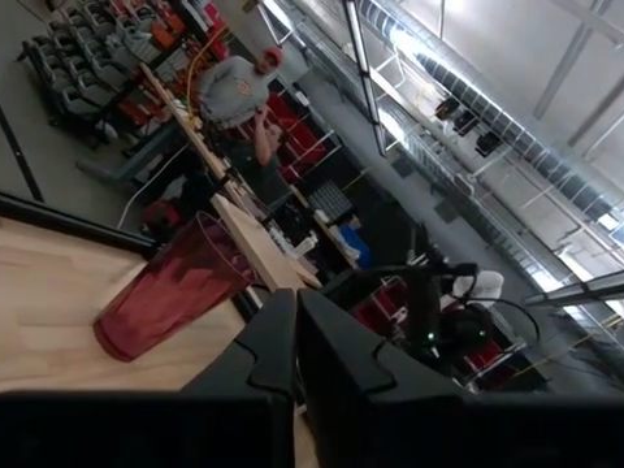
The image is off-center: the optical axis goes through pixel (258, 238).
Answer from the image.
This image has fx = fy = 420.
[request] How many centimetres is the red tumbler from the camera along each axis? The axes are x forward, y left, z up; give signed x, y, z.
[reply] (39.8, 5.6, -3.2)
